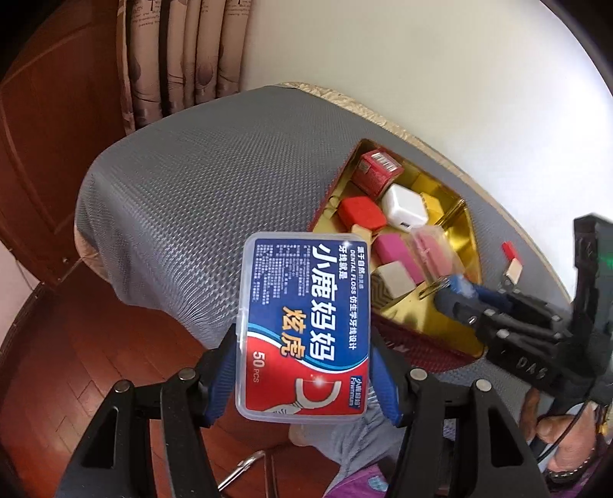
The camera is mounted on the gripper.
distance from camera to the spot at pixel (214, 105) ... 34.0 cm
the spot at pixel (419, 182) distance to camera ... 28.8 cm
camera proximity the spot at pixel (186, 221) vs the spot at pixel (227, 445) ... the spot at pixel (186, 221)
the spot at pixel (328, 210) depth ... 24.1 cm
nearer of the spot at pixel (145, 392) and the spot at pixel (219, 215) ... the spot at pixel (145, 392)
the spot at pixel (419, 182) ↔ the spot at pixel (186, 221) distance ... 29.7 cm
